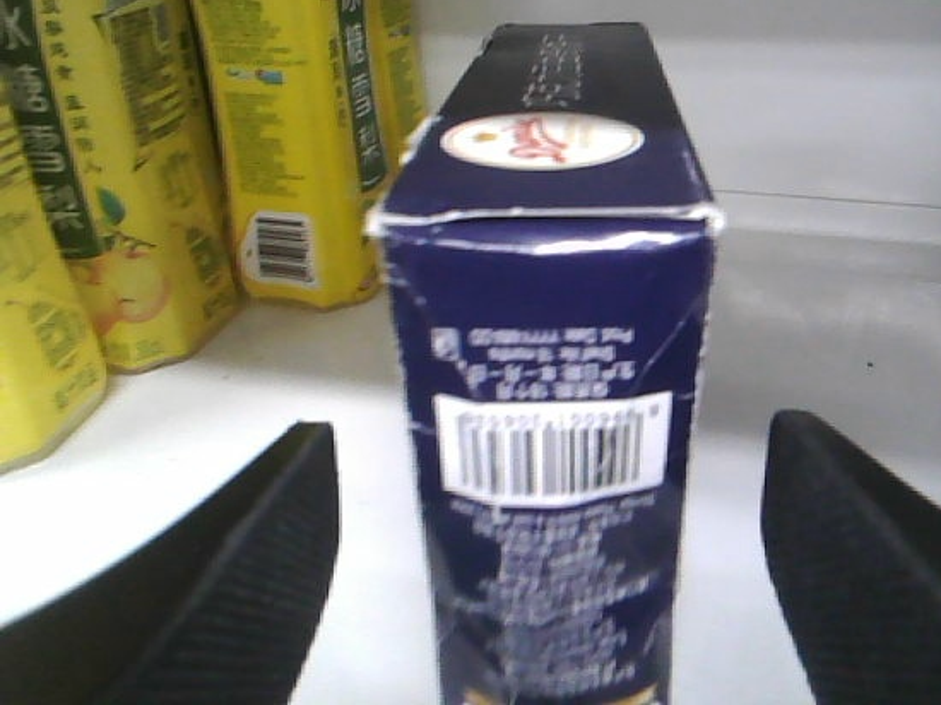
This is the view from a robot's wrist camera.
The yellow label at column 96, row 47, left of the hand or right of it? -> Left, I think.
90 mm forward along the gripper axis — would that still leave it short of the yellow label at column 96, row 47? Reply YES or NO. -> YES
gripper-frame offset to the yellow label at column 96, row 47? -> It's 135 mm to the left, 41 mm up and 166 mm forward in the gripper's frame.
